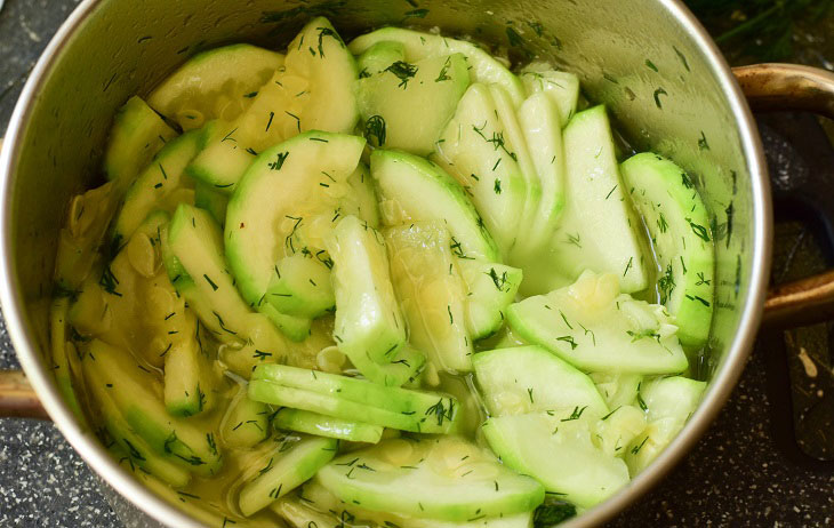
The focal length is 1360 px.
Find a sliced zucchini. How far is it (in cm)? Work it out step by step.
Position in the image: (431, 480)
Endpoints: (319, 471), (543, 489)
Size in pixels = √((543 − 319)² + (489 − 471)²) = 225 px
True size ≈ 6.3 cm
Distance = focal length × true size / size in pixels = 1360 × 6.3 / 225 = 38.1 cm
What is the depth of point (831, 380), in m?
0.446
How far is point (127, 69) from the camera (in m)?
0.417
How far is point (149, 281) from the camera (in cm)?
40.7
